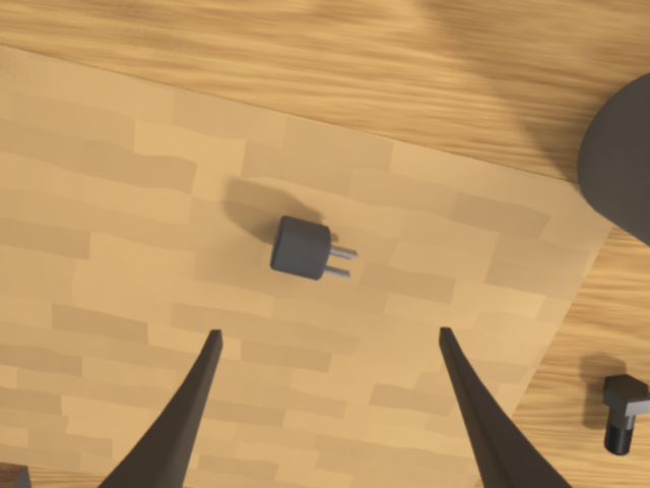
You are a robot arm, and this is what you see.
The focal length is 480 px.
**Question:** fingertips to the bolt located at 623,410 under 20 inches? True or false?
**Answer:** true

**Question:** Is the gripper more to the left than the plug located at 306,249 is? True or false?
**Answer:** false

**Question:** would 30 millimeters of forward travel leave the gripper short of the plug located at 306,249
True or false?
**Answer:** true

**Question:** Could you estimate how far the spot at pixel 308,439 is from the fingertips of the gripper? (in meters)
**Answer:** Close to 0.195 meters.

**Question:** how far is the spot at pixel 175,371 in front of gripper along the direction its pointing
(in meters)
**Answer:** Approx. 0.099 meters.

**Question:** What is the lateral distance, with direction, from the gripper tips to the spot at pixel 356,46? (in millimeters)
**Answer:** 13 millimeters to the right, more or less.

